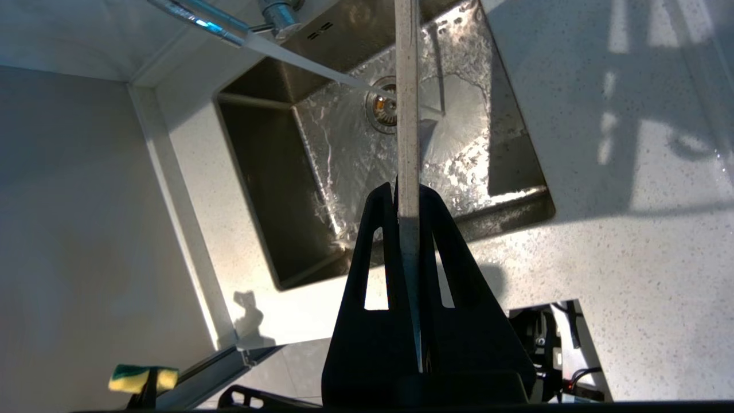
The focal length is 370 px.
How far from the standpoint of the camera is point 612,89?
0.450 meters

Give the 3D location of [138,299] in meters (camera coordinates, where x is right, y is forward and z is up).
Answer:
(-0.441, 0.696, -0.176)

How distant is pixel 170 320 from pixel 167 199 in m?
0.254

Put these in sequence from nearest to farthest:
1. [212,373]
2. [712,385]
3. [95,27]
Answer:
[712,385]
[95,27]
[212,373]

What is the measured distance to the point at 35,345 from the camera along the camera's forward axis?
55.9 centimetres

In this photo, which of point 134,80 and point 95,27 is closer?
point 95,27

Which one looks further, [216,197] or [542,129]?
[216,197]

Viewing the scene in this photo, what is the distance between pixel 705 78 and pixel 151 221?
914 millimetres

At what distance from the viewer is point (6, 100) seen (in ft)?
2.023

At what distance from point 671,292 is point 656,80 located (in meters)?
0.252

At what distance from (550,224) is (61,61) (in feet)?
2.874

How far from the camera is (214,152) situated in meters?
0.754

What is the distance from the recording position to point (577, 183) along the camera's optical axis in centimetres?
47.9

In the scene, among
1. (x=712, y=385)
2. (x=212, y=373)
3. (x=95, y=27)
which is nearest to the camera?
(x=712, y=385)

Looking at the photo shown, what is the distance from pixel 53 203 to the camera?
2.061 feet

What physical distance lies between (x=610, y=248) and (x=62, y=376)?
82.9cm

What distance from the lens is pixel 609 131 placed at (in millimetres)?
456

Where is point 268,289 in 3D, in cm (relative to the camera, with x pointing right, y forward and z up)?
(-19.6, 71.7, -16.2)

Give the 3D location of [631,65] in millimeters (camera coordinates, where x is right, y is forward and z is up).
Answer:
(316, 437, 170)

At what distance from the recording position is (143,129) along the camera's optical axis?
79.4 cm

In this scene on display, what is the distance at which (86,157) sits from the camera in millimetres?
693

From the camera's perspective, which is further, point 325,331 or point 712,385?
point 325,331

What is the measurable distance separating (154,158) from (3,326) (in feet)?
1.272
